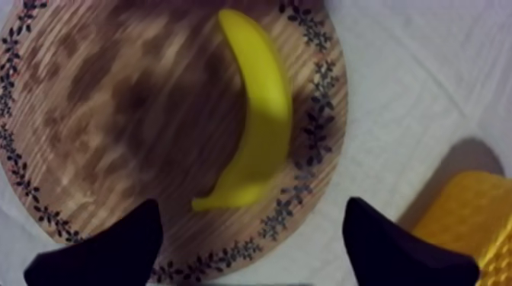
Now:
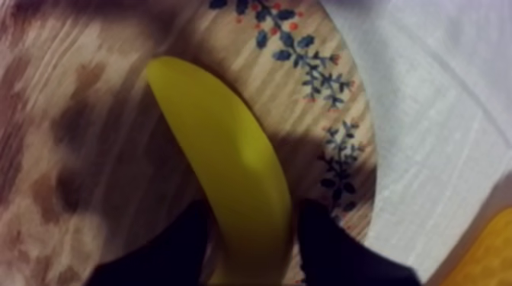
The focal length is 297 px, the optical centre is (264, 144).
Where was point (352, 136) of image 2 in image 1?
[331, 70]
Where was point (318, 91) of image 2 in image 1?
[312, 40]
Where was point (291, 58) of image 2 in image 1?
[297, 20]
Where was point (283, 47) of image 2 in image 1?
[293, 13]
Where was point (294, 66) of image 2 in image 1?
[299, 25]
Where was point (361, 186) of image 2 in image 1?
[338, 105]
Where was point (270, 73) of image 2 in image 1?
[284, 27]
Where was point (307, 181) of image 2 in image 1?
[302, 96]
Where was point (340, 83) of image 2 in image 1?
[325, 37]
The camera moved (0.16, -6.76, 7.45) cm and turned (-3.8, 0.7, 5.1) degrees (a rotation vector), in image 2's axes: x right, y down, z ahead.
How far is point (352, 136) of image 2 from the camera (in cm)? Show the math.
Same point in image 1: (331, 70)
Lens distortion: small
Corrected for the turn = (331, 70) rotated by (3.8, -0.7, -5.1) degrees = (321, 43)
Shift in y = 43 - 136 = -93 px
Pixels from centre = 43 - 144 = -101 px
Depth = (focal length * move down - pixels from centre * move ahead) / shift = (297 * (-6.76) - (-101) * 7.45) / (-93) = (-2007.72 - (-752.45)) / (-93) = -1255.27 / (-93) = 13.5 cm
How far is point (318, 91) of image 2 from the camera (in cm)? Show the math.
Same point in image 1: (312, 40)
Lens distortion: too large to triangulate
Depth by eye ~ 12.0 cm
